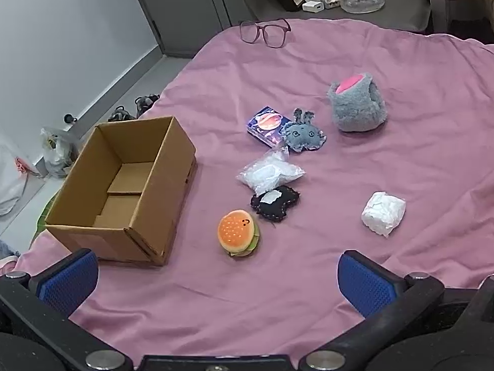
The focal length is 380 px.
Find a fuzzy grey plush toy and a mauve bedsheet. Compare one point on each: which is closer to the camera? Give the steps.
Fuzzy grey plush toy: at (357, 102), depth ≈ 48.7 cm
Mauve bedsheet: at (488, 130), depth ≈ 43.6 cm
Depths: 43.6 < 48.7
Closer: mauve bedsheet
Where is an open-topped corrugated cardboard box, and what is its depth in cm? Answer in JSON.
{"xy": [117, 205], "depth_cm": 59.3}
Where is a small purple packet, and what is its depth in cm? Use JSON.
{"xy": [265, 126], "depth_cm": 58.1}
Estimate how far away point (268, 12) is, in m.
0.952
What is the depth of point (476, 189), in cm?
36.0
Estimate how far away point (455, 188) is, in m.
0.395
